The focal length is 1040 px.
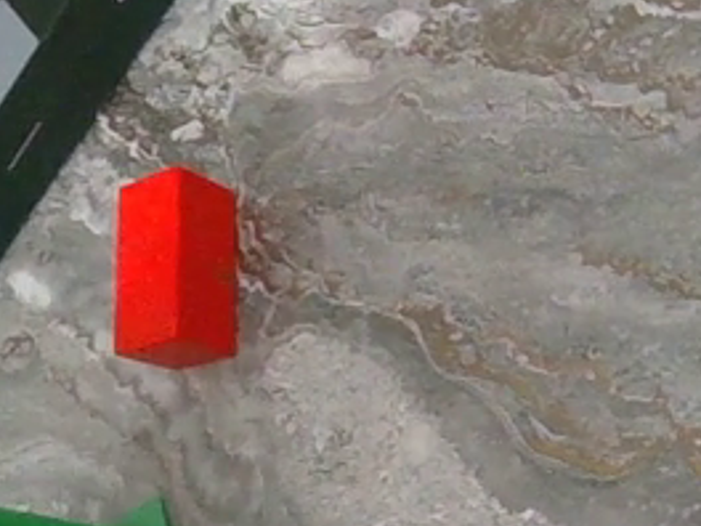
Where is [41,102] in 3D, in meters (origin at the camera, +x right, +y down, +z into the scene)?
(-0.120, -0.062, 0.403)

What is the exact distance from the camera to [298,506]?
31.4 centimetres

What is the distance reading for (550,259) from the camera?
0.944 feet

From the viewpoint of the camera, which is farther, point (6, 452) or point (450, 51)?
point (6, 452)

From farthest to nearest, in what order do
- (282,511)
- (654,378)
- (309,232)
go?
(309,232) > (282,511) > (654,378)

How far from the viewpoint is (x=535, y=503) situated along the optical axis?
0.271 m

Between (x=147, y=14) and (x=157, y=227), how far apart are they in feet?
0.360

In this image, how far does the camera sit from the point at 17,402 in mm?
407

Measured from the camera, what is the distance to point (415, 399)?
0.301 meters

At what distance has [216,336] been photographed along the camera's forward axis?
13.33 inches

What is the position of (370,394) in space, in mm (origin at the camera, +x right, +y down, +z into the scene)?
(6, 40, 310)

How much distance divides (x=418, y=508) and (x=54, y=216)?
21.3 centimetres

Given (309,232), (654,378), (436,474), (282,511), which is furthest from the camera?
(309,232)

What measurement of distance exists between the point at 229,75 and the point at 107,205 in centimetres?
7.2

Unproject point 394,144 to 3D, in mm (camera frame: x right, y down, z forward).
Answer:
(14, -37, 330)

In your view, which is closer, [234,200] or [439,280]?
[439,280]

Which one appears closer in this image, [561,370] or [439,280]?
[561,370]

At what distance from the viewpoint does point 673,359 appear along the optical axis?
0.855 feet

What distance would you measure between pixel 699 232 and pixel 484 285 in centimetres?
6.1

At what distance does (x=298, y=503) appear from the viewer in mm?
314

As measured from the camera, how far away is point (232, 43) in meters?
0.387

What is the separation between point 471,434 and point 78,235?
198 millimetres

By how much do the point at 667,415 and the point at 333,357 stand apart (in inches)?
4.19
